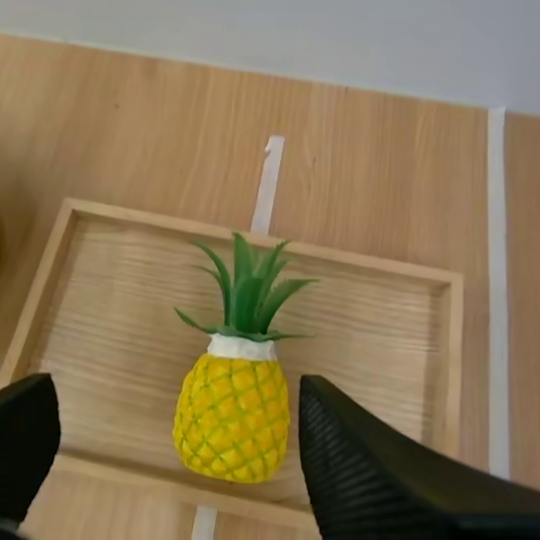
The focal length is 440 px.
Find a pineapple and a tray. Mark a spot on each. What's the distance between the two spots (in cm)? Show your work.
Pineapple: pixel (231, 428), depth ≈ 20.3 cm
Tray: pixel (101, 326), depth ≈ 27.6 cm
Difference in the image plane ≈ 9.0 cm
Depth difference = 27.6 - 20.3 = 7.3 cm
Total distance = √(difference in the image plane² + depth difference²) = √(9.0² + 7.3²) = 11.6 cm
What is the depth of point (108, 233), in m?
0.296
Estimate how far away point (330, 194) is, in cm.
31.3
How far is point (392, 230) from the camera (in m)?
0.304
